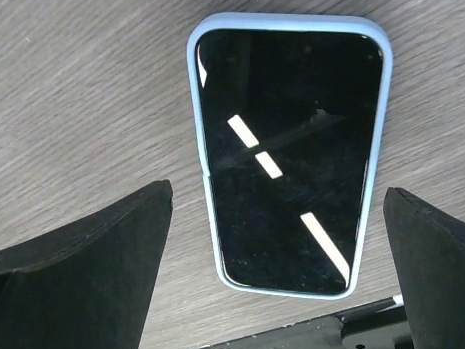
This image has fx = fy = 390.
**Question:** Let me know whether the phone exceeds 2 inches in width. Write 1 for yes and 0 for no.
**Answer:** 1

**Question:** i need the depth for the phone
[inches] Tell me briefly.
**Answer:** Roughly 5.9 inches from the viewpoint.

